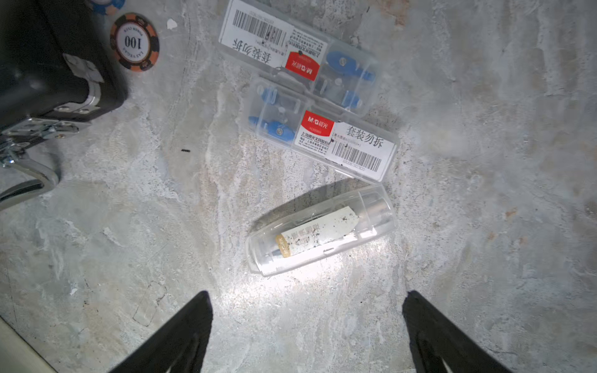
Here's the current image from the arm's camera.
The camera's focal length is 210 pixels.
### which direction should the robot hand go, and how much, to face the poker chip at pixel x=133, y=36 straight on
Left 141 millimetres, up 112 millimetres

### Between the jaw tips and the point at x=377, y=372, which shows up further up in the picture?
The jaw tips

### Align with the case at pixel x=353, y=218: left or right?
Right

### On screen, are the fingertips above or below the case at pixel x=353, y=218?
Below

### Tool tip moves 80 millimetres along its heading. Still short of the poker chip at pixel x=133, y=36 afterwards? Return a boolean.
True

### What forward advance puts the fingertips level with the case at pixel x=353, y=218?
82 millimetres

